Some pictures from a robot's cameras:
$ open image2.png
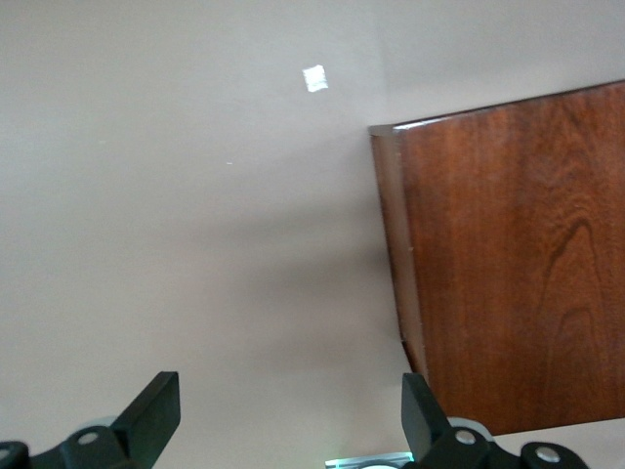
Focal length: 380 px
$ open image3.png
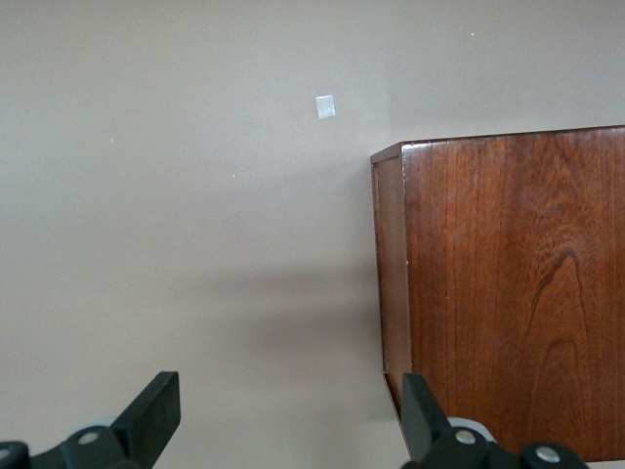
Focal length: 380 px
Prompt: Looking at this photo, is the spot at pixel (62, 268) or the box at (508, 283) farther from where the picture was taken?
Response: The spot at pixel (62, 268), it's more distant.

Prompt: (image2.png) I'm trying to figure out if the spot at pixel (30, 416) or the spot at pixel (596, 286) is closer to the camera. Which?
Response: The spot at pixel (596, 286) is nearer the lens.

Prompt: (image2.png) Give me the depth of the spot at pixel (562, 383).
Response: Around 387 millimeters.

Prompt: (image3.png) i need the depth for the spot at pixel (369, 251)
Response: 568 millimeters or so.

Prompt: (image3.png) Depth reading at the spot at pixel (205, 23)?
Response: 520 millimeters or so.

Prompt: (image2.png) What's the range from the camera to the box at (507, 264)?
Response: 353 millimeters.

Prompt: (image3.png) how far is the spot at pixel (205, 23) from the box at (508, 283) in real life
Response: 505 millimeters

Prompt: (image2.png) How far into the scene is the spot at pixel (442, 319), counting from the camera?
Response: Estimated at 369 millimeters.

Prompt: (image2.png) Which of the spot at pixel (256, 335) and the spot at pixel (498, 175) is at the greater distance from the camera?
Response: The spot at pixel (256, 335) is more distant.

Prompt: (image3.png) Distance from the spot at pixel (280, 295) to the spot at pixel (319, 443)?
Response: Close to 256 millimeters.

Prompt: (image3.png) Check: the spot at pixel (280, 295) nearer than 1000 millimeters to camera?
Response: yes

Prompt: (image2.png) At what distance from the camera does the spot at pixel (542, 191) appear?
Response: It's roughly 334 millimeters from the lens.

